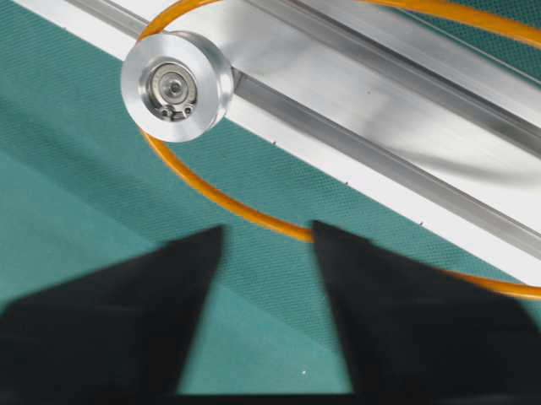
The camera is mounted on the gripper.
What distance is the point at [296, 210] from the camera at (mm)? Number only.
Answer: 239
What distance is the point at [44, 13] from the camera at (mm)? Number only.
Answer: 208
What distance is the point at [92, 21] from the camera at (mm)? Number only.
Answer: 203
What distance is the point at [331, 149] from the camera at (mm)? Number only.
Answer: 195
